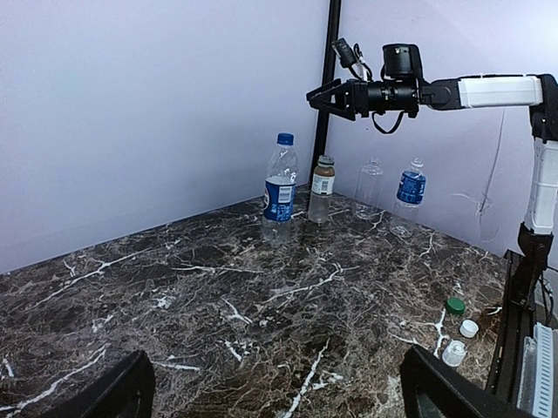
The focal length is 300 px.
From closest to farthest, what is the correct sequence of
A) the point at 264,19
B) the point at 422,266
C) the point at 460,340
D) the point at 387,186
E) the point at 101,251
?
the point at 460,340 → the point at 101,251 → the point at 422,266 → the point at 264,19 → the point at 387,186

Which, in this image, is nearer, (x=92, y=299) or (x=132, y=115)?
(x=92, y=299)

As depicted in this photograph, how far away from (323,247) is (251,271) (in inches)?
7.27

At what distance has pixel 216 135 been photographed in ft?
2.46

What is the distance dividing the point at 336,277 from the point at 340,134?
638 millimetres

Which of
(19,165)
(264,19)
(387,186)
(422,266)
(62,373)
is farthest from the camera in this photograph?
(387,186)

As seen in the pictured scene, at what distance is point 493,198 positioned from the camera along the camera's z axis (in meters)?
0.70

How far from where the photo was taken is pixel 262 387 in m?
0.31

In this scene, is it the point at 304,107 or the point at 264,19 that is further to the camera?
the point at 304,107

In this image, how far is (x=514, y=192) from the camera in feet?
2.14

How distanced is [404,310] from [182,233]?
476mm

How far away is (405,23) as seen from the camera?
0.75m

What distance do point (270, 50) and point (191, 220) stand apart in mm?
526

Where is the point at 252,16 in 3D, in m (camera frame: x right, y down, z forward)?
(-0.052, -0.520, 0.685)

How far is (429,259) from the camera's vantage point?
2.038 feet

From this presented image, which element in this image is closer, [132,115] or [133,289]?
[133,289]

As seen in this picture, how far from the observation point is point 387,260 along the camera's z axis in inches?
23.92

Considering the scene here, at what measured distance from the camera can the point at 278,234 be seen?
0.62 meters

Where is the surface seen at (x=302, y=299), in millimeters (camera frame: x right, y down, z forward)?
(50, 146, 476)

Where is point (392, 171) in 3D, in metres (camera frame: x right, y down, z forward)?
(0.396, -0.127, 0.919)

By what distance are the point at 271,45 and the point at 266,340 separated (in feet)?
2.48

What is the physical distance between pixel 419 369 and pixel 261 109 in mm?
832

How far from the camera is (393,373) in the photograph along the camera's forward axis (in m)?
0.34
